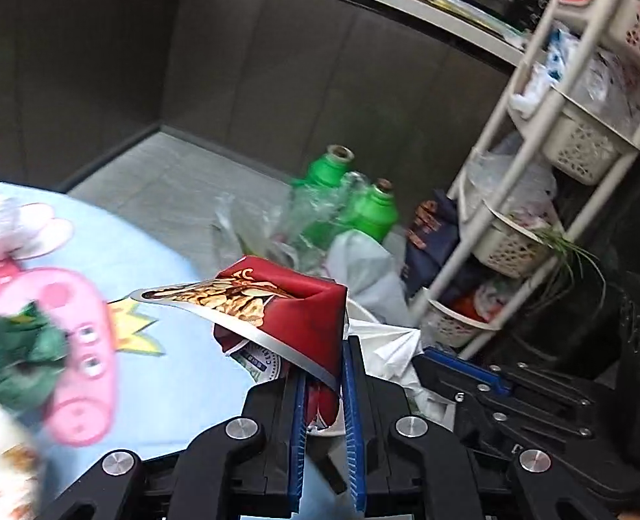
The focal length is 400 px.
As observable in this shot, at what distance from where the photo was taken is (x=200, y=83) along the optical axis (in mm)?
1317

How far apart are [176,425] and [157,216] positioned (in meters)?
1.045

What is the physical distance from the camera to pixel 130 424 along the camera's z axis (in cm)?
22.5

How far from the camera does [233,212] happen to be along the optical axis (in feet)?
3.105

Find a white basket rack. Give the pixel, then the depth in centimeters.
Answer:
(562, 159), 64.8 centimeters

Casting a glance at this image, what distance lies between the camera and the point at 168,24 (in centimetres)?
115.5

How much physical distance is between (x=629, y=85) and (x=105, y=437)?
3.042 feet

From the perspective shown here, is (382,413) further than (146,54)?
No

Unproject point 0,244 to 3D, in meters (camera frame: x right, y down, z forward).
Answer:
(-0.268, -0.013, 0.255)

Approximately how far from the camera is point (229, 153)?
1.471 meters

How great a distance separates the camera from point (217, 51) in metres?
1.221

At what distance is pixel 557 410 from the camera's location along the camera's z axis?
0.627 ft

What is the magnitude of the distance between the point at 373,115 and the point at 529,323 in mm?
789

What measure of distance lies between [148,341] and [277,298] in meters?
0.210

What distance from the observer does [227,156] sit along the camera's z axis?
1.482 metres

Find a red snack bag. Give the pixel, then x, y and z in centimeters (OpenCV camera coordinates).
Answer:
(277,314), at (-1.1, 1.4, 10.1)

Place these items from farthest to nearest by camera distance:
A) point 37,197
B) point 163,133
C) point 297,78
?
point 163,133 → point 297,78 → point 37,197

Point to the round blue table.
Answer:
[179, 275]

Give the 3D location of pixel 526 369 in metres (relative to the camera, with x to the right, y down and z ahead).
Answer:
(0.131, 0.070, 0.223)

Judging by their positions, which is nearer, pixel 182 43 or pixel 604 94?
pixel 604 94
